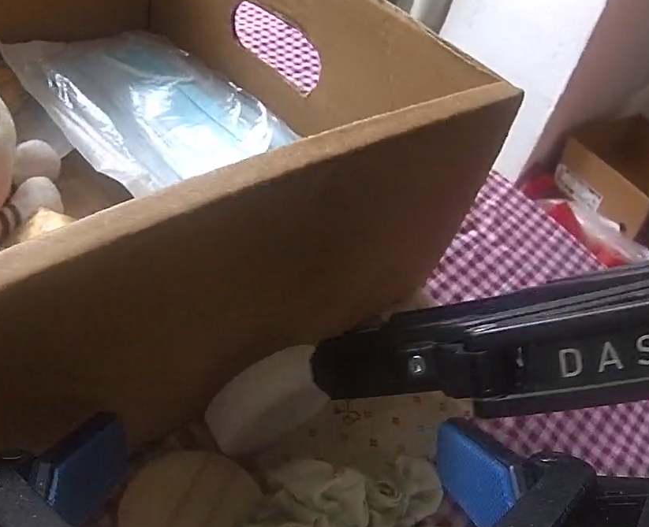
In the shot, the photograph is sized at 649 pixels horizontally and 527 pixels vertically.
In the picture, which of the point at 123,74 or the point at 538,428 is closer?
the point at 538,428

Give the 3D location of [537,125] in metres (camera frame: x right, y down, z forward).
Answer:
(0.367, -0.238, 0.954)

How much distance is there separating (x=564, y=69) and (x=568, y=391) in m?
0.902

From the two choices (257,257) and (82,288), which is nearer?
(82,288)

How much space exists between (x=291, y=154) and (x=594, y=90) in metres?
0.994

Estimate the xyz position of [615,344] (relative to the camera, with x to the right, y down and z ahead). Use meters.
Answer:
(0.056, 0.015, 0.103)

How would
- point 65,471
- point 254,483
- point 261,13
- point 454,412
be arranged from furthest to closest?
point 261,13 > point 454,412 > point 254,483 > point 65,471

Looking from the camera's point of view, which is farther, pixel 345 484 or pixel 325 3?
pixel 325 3

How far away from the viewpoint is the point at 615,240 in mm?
924

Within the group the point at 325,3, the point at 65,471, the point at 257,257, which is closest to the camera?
the point at 65,471

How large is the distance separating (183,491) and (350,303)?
9.3cm

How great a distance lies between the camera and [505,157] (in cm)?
104.2

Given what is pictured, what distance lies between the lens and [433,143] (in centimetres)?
18.1

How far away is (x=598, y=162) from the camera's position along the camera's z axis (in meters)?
0.958

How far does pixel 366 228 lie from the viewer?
188mm

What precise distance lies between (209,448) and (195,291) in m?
0.076

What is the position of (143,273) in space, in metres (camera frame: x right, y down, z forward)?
(-0.039, 0.002, 0.124)

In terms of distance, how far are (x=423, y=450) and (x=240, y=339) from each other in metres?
0.095

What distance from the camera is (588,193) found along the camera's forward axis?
99.2cm

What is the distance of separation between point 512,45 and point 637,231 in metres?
0.380

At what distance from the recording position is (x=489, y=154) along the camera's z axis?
0.726 feet

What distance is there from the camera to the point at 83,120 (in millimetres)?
275

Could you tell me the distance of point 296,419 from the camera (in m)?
0.197
